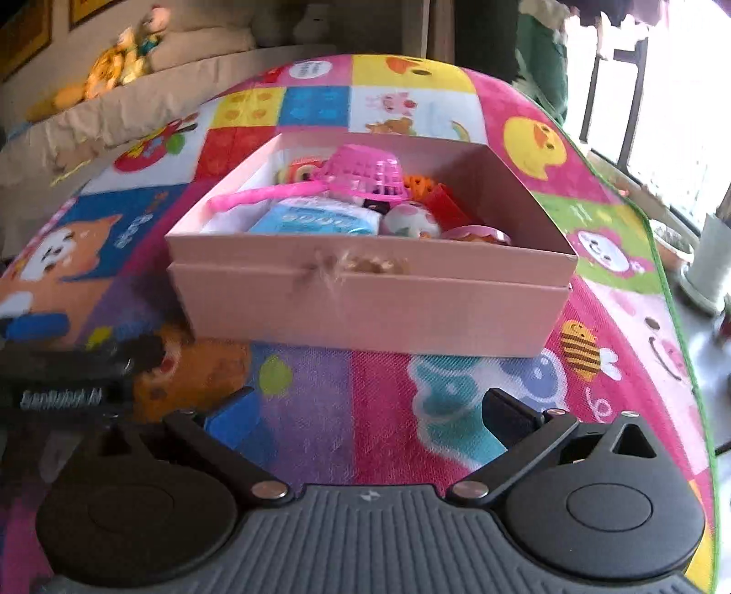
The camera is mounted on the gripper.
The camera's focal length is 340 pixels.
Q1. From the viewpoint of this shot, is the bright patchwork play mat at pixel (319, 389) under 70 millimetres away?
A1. No.

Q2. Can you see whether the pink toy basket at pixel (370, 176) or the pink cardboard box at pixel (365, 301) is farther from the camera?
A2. The pink toy basket.

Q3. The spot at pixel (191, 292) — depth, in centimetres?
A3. About 15.6 centimetres.

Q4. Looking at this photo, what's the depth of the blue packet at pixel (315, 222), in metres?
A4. About 0.182 metres.

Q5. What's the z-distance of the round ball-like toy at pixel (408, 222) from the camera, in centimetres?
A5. About 21.0 centimetres.

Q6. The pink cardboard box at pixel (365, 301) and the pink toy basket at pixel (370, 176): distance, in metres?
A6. About 0.127 metres.

